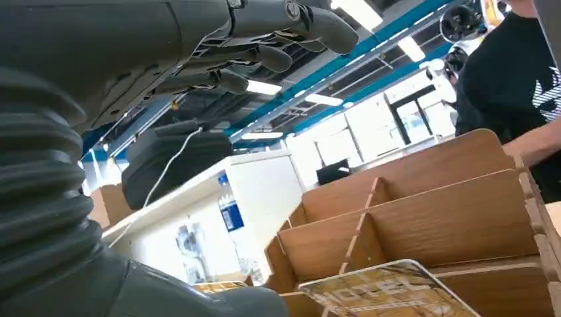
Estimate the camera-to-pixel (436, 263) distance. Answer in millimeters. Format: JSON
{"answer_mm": 211}

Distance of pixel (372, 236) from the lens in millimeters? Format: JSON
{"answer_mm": 225}

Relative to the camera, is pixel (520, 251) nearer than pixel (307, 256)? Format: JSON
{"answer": true}

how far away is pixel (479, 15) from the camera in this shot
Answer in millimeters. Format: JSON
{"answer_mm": 1765}

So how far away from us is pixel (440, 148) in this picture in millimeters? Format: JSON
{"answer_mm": 237}

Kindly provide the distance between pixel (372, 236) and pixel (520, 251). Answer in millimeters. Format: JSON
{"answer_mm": 92}

